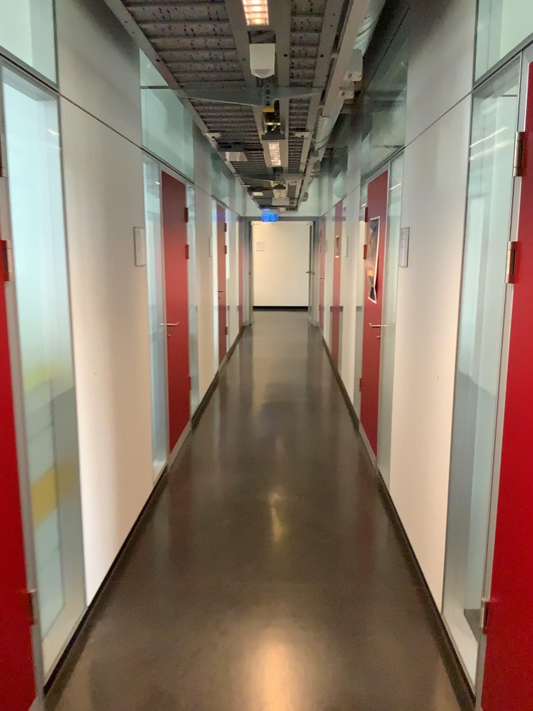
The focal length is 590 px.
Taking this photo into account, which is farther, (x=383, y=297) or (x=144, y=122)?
(x=383, y=297)

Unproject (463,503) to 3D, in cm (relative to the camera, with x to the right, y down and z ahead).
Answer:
(80, 63, 239)

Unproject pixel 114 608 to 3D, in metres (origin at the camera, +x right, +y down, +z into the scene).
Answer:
(-0.68, 1.17, 2.65)

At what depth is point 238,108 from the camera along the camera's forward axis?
301cm

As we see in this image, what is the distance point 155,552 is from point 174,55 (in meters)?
2.37

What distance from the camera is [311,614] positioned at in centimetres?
262

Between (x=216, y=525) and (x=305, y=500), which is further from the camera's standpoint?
(x=305, y=500)

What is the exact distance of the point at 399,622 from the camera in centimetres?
255

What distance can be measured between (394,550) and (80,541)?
1.62 meters

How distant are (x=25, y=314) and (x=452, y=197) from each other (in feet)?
5.37

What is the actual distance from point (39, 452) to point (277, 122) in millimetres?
2093

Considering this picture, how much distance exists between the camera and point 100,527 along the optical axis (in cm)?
269

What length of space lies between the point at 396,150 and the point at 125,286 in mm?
1785

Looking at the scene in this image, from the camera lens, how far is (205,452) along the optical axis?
465 centimetres

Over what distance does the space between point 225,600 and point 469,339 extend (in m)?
1.60

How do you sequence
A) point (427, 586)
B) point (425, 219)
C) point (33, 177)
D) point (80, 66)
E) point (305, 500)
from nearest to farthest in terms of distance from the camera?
point (33, 177) → point (80, 66) → point (427, 586) → point (425, 219) → point (305, 500)

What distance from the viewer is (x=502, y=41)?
83.8 inches

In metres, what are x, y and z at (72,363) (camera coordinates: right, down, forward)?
(-0.79, 0.07, 2.40)

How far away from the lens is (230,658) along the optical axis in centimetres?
232

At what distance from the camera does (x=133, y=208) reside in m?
3.17

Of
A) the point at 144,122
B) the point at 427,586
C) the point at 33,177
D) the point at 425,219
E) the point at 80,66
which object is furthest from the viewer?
the point at 144,122

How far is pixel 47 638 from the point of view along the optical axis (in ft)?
6.88

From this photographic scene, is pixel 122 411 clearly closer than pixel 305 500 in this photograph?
Yes
